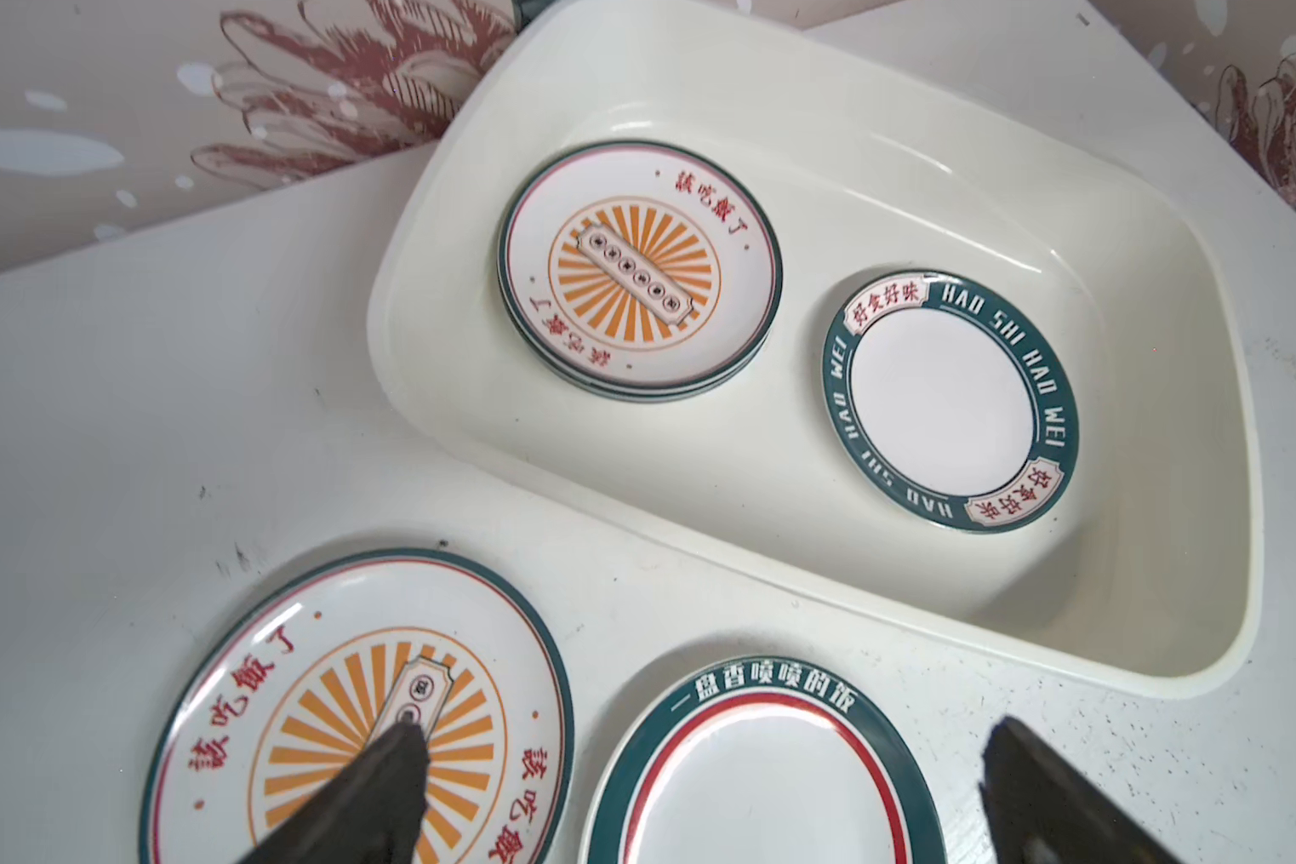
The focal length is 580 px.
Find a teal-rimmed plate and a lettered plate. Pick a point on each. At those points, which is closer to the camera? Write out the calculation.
Teal-rimmed plate: at (942, 374), depth ~ 40.3 cm
Lettered plate: at (397, 637), depth ~ 29.5 cm
Compare the depths: 29.5 < 40.3
Closer to the camera: lettered plate
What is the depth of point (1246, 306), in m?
0.490
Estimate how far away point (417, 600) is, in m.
0.303
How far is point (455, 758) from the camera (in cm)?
28.1
